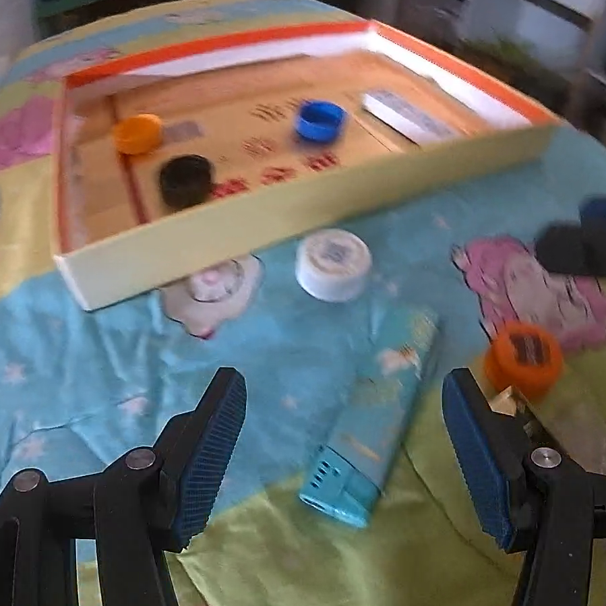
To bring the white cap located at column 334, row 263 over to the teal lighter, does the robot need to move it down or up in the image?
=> down
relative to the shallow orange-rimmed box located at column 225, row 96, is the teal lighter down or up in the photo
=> down
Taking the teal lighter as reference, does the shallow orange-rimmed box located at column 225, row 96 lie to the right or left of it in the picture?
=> left
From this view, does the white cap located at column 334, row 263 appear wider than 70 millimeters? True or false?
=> false
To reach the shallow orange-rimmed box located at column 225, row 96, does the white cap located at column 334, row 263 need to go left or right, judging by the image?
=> left
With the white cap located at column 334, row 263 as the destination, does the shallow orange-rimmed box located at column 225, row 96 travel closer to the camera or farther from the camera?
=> closer
